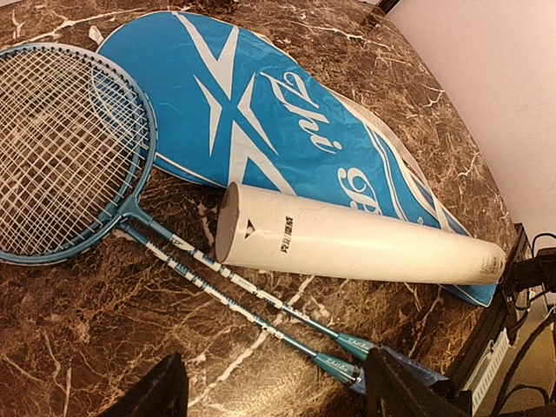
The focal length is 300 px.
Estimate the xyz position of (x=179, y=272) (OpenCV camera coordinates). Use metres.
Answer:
(-0.071, 0.049, 0.221)

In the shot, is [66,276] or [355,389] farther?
[355,389]

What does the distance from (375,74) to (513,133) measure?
42.7 centimetres

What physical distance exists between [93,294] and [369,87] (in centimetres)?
47.8

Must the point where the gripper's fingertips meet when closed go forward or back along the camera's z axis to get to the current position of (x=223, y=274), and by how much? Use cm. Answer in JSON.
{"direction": "forward", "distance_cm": 13.0}

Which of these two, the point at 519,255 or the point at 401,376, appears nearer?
the point at 401,376

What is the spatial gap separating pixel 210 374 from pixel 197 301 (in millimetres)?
62

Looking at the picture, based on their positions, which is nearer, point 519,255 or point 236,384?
point 236,384

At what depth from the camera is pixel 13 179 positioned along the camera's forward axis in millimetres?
190

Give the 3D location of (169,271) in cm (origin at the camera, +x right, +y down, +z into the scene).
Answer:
(-8.2, 5.0, 23.0)

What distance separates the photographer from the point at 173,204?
25.0 centimetres

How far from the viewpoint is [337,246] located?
230 millimetres

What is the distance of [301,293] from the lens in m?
0.274

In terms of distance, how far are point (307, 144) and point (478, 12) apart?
2.223 ft

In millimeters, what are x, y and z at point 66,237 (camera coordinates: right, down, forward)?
(-160, 22, 195)

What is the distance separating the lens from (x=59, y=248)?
0.190m

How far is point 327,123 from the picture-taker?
33.8 cm

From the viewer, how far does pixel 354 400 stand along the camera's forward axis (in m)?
0.256

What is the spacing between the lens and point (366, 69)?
469 millimetres

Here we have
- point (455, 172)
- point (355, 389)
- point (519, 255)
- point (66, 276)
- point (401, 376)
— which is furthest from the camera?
point (519, 255)

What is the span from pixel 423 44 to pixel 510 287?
666mm

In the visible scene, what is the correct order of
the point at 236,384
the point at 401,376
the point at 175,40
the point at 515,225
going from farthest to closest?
the point at 515,225 > the point at 175,40 > the point at 236,384 > the point at 401,376

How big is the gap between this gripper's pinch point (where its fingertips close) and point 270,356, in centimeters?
16.6

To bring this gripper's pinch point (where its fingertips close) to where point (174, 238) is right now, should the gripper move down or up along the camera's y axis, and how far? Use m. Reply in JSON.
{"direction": "up", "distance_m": 0.033}

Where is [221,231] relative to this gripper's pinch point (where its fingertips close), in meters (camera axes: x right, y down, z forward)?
(-0.041, -0.037, 0.143)

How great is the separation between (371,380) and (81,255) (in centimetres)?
21.9

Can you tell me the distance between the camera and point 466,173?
0.513 metres
